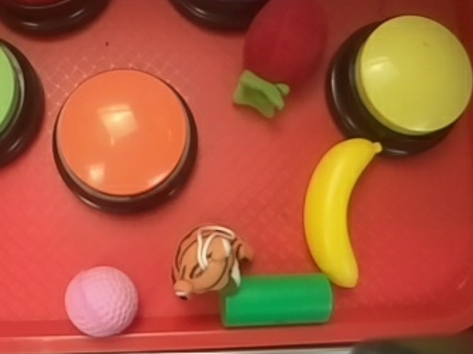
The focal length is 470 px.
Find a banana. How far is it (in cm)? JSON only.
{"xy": [333, 206], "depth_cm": 27.0}
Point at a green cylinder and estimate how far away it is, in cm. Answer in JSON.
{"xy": [277, 298], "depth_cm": 26.5}
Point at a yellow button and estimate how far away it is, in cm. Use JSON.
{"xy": [412, 75], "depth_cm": 25.6}
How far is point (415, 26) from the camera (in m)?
0.26
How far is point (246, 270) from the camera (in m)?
0.29
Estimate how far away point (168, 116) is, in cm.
26.2
